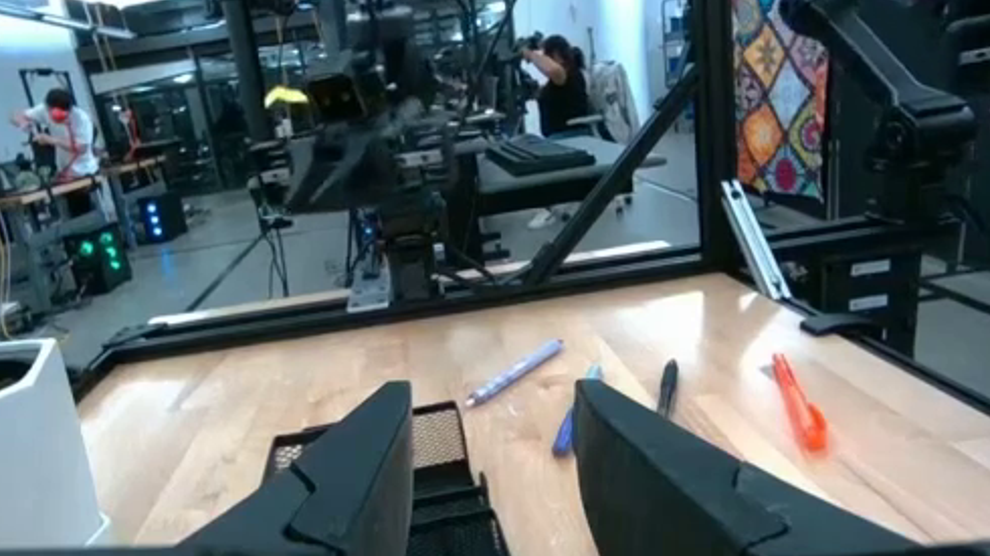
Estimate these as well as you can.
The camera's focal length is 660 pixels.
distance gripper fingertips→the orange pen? About 41.3 cm
